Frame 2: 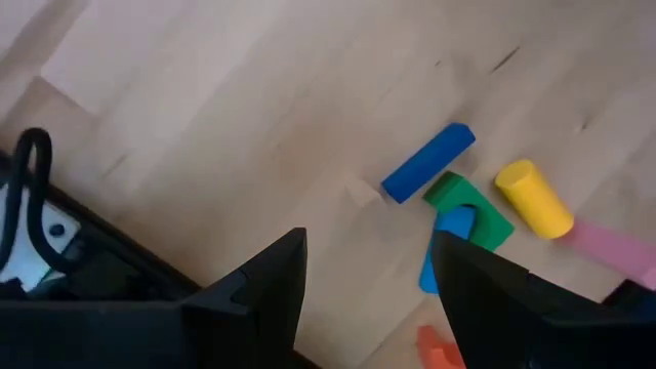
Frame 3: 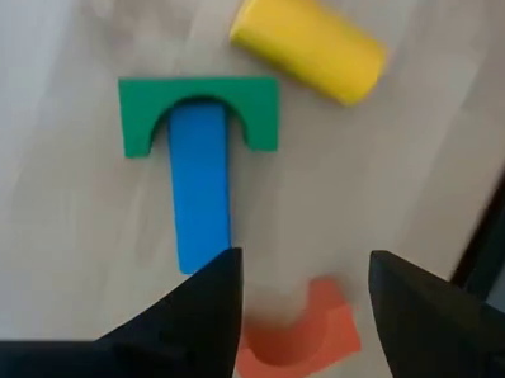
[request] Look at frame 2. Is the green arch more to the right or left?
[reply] Right.
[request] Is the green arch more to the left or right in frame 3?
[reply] Left.
